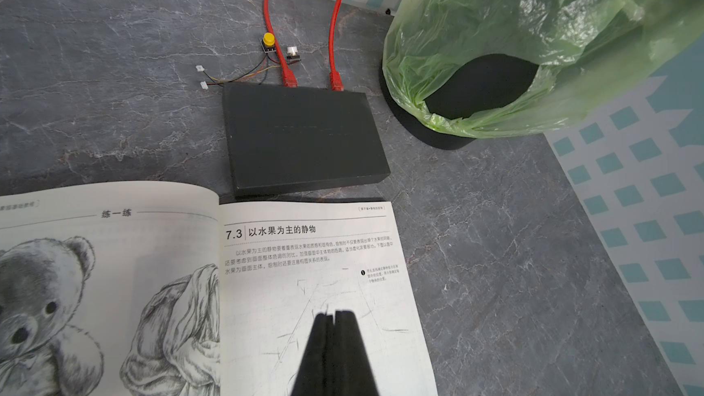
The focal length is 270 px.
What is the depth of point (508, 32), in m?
0.205
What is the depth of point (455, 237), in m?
0.333
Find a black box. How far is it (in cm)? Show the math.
Pixel: (304, 143)
Endpoints: (301, 87), (311, 190)
Span in pixels = sqrt((311 - 301)**2 + (190 - 87)**2) = 103 px
Real span ~ 10.5 cm
Distance from the camera = focal length * real span / span in pixels = 270 * 10.5 / 103 = 27.5 cm
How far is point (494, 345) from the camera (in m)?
0.294
